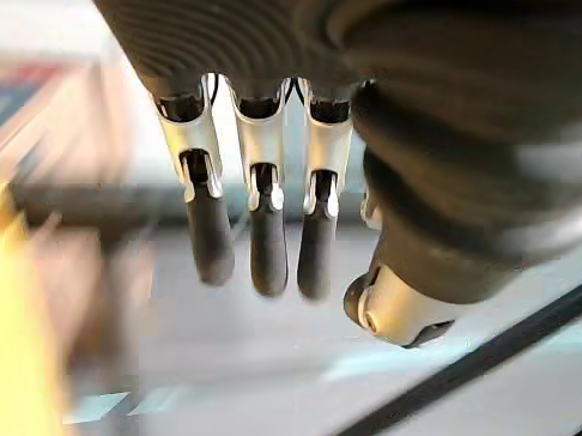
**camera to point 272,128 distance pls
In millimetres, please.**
I'd estimate 135 mm.

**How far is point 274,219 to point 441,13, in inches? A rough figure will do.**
Just about 4 in.

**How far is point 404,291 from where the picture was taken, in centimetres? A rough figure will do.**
About 9 cm from the camera.

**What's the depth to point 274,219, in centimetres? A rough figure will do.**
Point 274,219 sits about 15 cm away.

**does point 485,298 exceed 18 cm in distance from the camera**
No

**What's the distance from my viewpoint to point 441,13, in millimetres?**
Looks like 47 mm.

